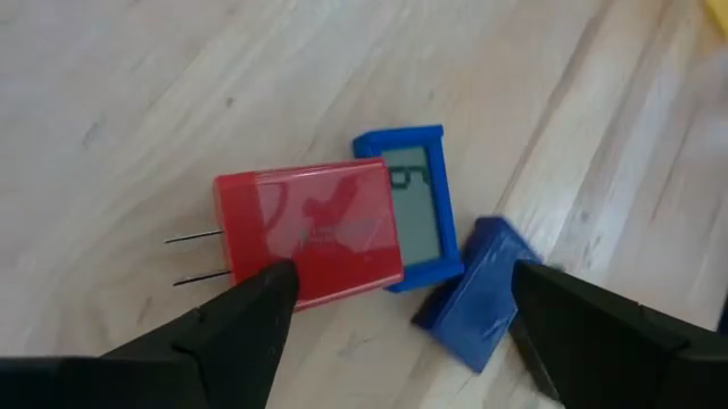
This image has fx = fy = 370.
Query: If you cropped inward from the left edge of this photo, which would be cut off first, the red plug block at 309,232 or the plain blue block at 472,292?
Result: the red plug block
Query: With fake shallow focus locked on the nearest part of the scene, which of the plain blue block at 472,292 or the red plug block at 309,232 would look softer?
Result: the plain blue block
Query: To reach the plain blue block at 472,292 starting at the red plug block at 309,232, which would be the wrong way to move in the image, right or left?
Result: left
